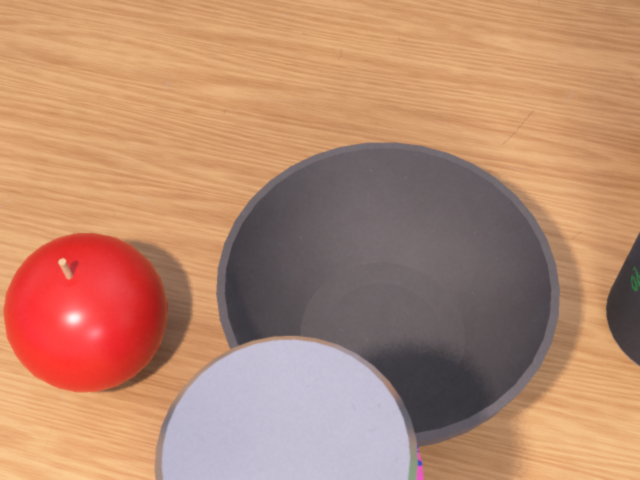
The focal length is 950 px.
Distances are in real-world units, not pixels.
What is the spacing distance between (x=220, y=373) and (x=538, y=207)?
0.719 feet

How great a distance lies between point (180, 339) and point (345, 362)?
16.1cm

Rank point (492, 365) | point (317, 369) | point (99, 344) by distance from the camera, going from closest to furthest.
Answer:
1. point (317, 369)
2. point (99, 344)
3. point (492, 365)

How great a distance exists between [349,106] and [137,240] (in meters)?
0.116

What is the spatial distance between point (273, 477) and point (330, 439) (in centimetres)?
1.6

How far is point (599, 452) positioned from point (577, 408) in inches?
0.72

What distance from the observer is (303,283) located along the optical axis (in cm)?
38.1

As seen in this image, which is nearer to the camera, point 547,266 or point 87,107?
point 547,266

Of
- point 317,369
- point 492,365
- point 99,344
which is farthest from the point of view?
point 492,365

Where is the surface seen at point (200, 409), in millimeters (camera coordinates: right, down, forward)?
(-28, 40, 226)

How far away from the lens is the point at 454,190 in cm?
37.1

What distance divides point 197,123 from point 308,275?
10.1 cm

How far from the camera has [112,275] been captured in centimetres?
33.6

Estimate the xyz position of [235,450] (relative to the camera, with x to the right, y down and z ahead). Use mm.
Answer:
(-20, 49, 221)

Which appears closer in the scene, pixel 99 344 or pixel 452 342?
pixel 99 344

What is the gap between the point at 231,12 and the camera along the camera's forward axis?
0.473m

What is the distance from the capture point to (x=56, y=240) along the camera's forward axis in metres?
0.349

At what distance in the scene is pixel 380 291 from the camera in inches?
15.16

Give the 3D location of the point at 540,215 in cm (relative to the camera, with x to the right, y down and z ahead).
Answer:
(9.4, -1.0, 40.7)

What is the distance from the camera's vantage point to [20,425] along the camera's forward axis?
363 mm

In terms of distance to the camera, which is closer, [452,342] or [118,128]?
[452,342]

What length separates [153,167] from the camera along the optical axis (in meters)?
0.425

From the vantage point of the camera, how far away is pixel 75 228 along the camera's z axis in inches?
16.08
